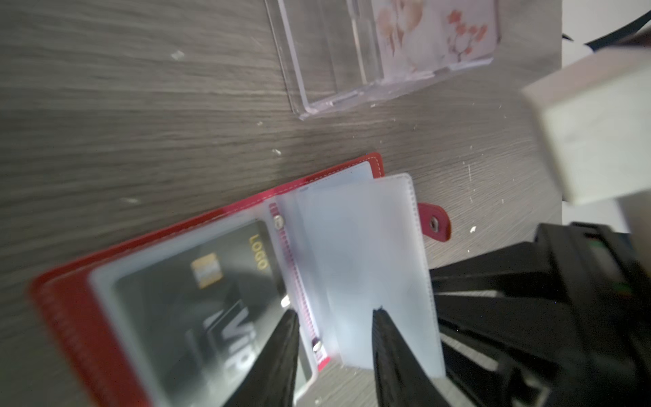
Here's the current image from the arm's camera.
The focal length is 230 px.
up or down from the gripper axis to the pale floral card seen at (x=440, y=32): up
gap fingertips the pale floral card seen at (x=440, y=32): 13.8 cm
